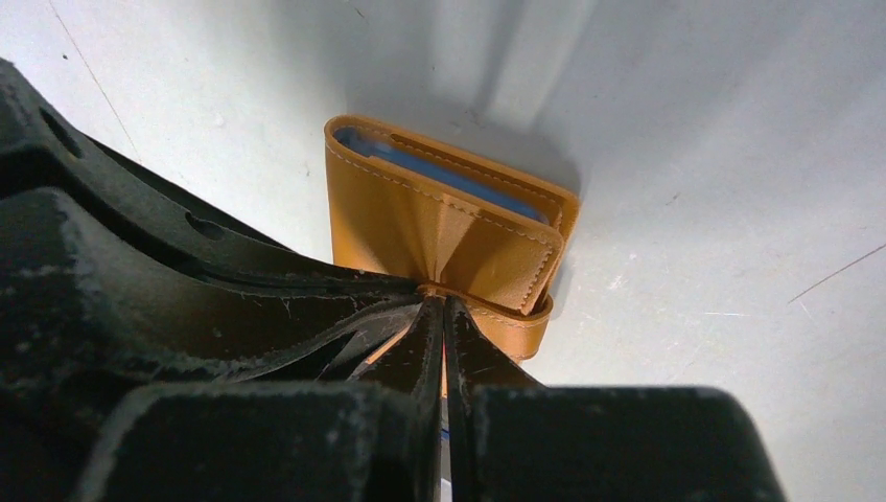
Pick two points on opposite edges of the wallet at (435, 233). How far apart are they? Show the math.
Real size: about 7.1 cm
Edge pixels: (328, 192), (552, 279)
Size in pixels = sqrt((552 - 328)^2 + (279 - 192)^2) = 240 px
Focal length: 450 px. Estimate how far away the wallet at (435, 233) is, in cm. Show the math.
Depth = focal length * real size / size in pixels = 450 * 7.1 / 240 = 13.3 cm
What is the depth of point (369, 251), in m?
0.144
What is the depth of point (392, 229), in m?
0.132
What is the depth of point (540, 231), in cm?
11.3
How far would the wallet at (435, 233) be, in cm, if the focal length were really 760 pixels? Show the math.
Depth = focal length * real size / size in pixels = 760 * 7.1 / 240 = 22.5 cm
